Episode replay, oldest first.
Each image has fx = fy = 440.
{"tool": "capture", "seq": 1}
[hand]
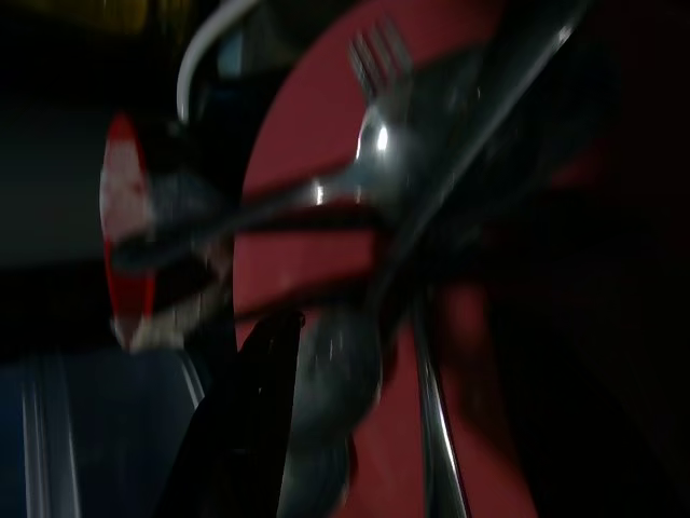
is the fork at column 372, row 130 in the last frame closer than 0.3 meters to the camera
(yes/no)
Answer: yes
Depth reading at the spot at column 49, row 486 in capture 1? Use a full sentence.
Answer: The spot at column 49, row 486 in capture 1 lies at roughly 0.296 meters from the camera.
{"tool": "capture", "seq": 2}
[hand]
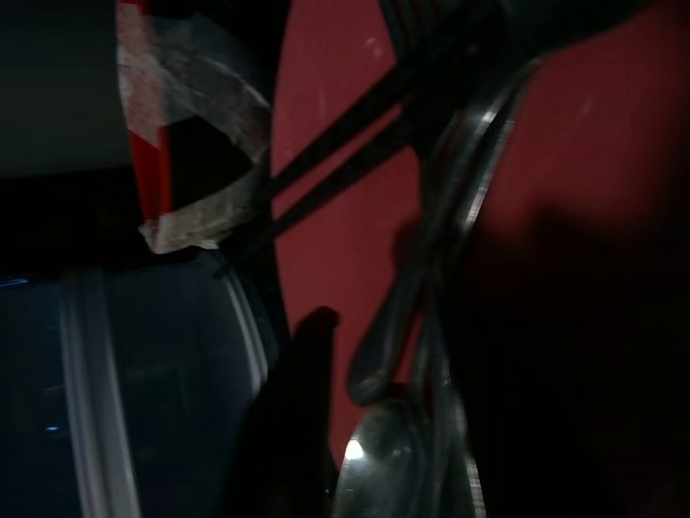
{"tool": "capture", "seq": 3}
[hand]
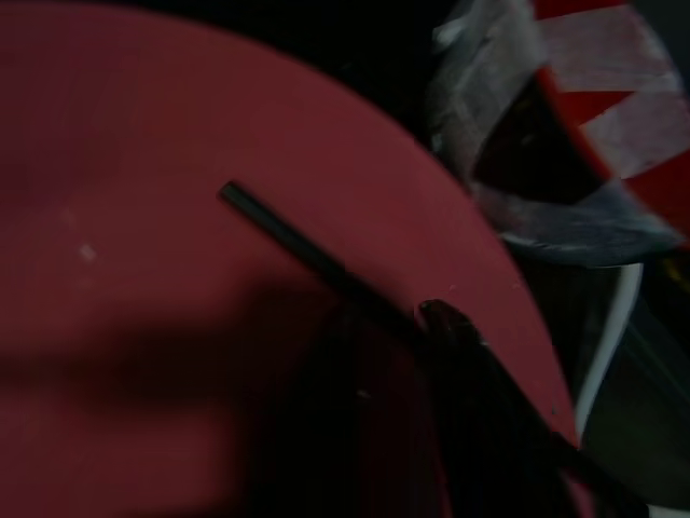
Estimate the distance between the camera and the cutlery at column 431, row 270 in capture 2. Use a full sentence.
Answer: The estimated depth of the cutlery at column 431, row 270 in capture 2 from the camera is 0.089 meters.
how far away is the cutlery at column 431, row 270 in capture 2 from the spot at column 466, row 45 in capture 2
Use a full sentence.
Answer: The estimated distance from the cutlery at column 431, row 270 in capture 2 to the spot at column 466, row 45 in capture 2 is 0.041 meters.
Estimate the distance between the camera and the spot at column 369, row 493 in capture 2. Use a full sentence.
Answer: The camera is separated from the spot at column 369, row 493 in capture 2 by 0.126 meters.
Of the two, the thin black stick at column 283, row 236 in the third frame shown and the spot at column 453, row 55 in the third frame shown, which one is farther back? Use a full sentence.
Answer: For the thin black stick at column 283, row 236 in the third frame shown versus the spot at column 453, row 55 in the third frame shown, the deeper object is the spot at column 453, row 55 in the third frame shown.
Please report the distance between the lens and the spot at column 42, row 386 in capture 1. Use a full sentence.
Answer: The distance between the lens and the spot at column 42, row 386 in capture 1 is 0.332 meters.
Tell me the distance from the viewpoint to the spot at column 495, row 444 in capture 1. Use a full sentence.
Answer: From where the picture was taken, the spot at column 495, row 444 in capture 1 is about 0.102 meters away.
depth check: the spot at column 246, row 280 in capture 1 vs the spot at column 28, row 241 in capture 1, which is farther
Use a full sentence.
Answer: From the camera's viewpoint, the farther of the spot at column 246, row 280 in capture 1 and the spot at column 28, row 241 in capture 1 is the spot at column 28, row 241 in capture 1.
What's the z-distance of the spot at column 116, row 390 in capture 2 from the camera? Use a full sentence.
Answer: From where the picture was taken, the spot at column 116, row 390 in capture 2 is about 0.287 meters away.
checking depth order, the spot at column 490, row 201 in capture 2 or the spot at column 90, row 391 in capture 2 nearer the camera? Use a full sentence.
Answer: Depth-wise, of the spot at column 490, row 201 in capture 2 and the spot at column 90, row 391 in capture 2, the nearer is the spot at column 490, row 201 in capture 2.
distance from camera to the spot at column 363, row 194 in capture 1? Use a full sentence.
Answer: Measured from the camera, the spot at column 363, row 194 in capture 1 is 0.125 meters away.
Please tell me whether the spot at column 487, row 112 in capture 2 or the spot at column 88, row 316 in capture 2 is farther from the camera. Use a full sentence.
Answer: Of the spot at column 487, row 112 in capture 2 and the spot at column 88, row 316 in capture 2, the one with the larger depth is the spot at column 88, row 316 in capture 2.
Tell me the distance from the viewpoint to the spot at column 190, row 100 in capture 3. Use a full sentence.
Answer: The depth at the spot at column 190, row 100 in capture 3 is 0.099 meters.
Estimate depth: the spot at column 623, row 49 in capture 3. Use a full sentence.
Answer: The spot at column 623, row 49 in capture 3 sits 0.202 meters from the camera.
